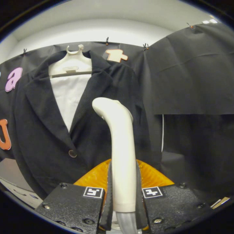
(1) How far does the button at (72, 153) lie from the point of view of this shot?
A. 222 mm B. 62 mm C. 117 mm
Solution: A
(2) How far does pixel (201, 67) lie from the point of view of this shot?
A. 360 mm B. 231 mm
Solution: A
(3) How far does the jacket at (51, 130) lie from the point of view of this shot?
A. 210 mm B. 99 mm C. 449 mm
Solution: A
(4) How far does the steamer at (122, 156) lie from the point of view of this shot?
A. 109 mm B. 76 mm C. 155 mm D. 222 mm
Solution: A
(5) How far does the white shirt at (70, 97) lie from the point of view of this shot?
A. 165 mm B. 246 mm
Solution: B
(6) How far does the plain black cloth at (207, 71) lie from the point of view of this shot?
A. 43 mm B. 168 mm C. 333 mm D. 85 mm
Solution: C
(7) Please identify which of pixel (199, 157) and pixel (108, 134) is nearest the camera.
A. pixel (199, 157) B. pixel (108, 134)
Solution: B
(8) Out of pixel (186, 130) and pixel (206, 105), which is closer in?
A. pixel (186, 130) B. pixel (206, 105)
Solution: B
